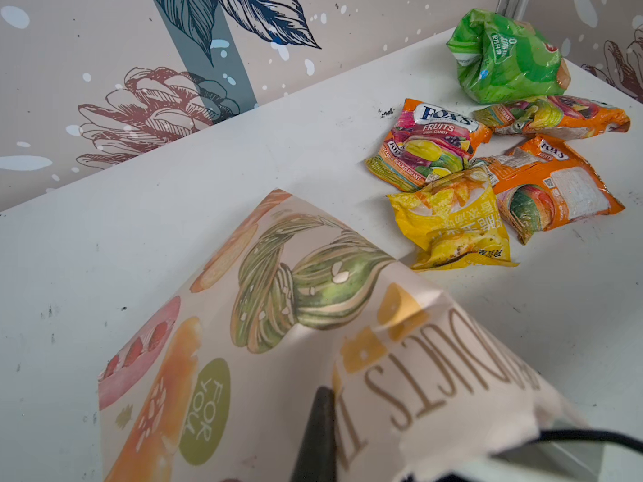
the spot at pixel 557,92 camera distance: 0.45 m
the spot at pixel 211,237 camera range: 0.42 m
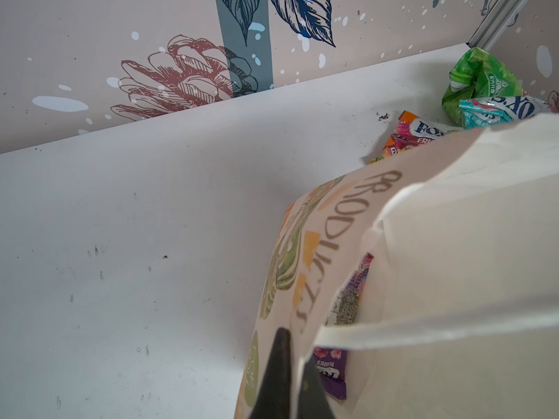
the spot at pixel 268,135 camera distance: 0.44 m
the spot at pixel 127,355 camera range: 0.30 m
